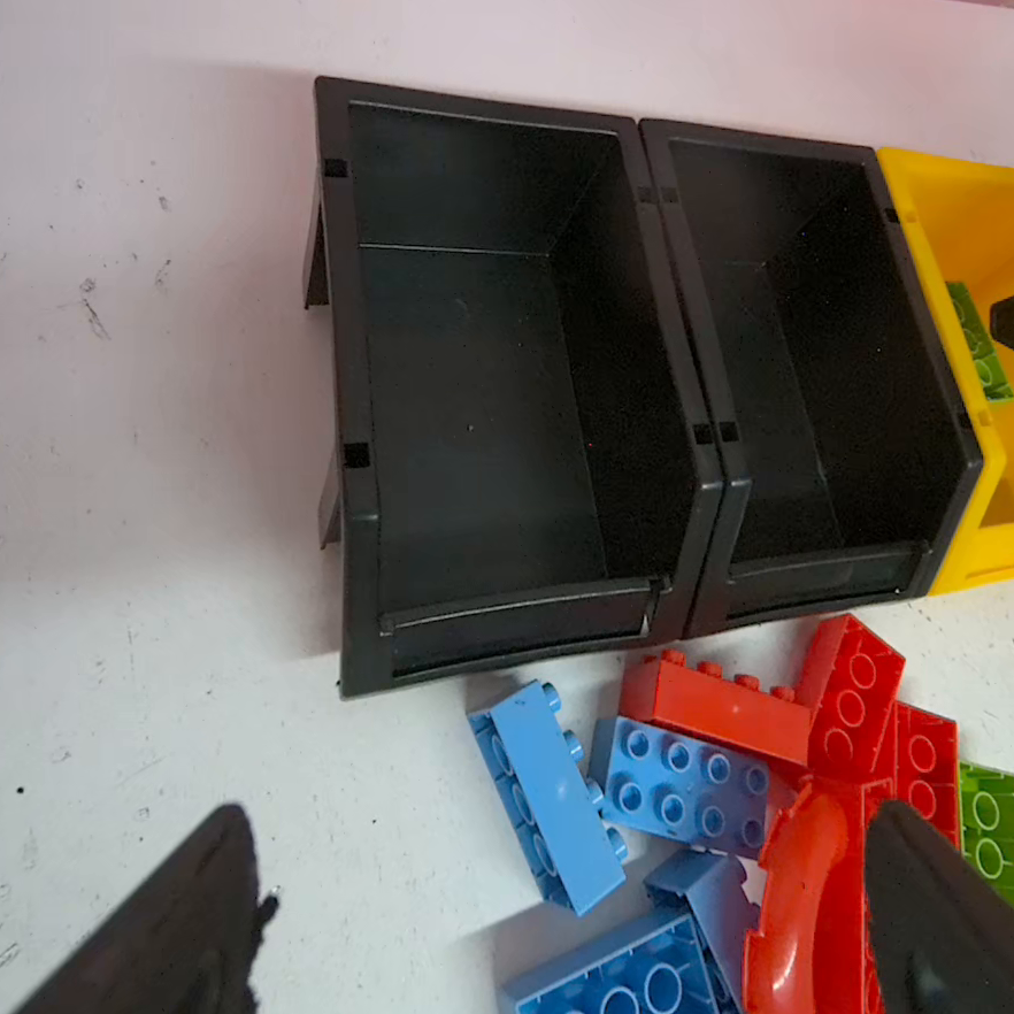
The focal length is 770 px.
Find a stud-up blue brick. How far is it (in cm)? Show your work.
Pixel: (574, 849)
Edge pixels: (510, 820), (593, 784)
Span in pixels = sqrt((593 - 510)^2 + (820 - 784)^2) = 90 px
Physical span ≈ 3.0 cm
Depth = focal length * physical span / span in pixels = 770 * 3.0 / 90 = 25.7 cm
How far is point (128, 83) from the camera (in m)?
0.317
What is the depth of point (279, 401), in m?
0.289
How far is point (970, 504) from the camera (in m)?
0.310
